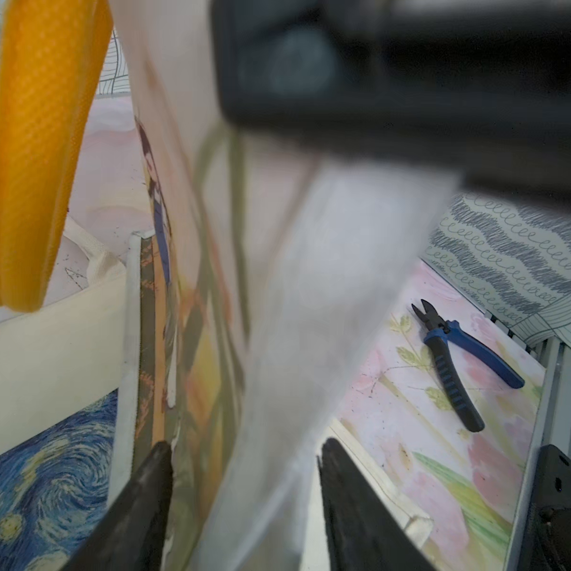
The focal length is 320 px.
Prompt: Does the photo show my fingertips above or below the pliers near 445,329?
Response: In the photo, the fingertips are below the pliers near 445,329.

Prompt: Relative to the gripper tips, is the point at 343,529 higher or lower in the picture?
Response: The point at 343,529 is lower in the picture.

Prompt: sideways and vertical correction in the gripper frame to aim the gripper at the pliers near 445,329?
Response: Go 25.3 centimetres right and 15.2 centimetres down.

